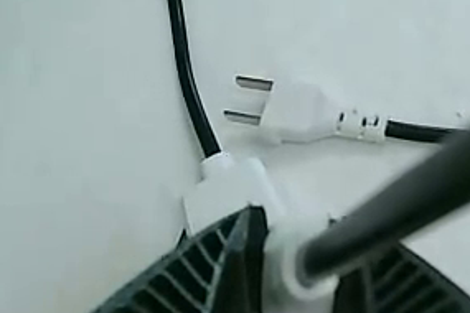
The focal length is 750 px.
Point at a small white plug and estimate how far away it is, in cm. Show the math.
Position in the image: (299, 114)
Edges: (303, 141), (309, 84)
Size in pixels = √((309 − 303)² + (141 − 84)²) = 57 px
Actual size ≈ 1.7 cm
Depth = focal length × actual size ÷ size in pixels = 750 × 1.7 ÷ 57 = 22.4 cm
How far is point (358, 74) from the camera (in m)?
0.23
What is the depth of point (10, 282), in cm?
24.7
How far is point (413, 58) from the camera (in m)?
0.23
